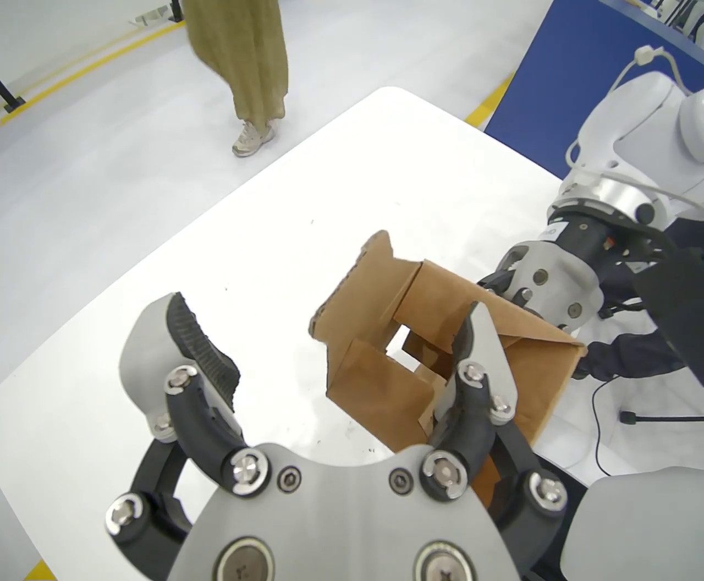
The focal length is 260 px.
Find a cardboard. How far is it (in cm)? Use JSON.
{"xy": [377, 400], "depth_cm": 14.7}
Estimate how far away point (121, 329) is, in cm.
35.5
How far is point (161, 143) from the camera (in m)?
1.42
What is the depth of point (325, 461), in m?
0.32
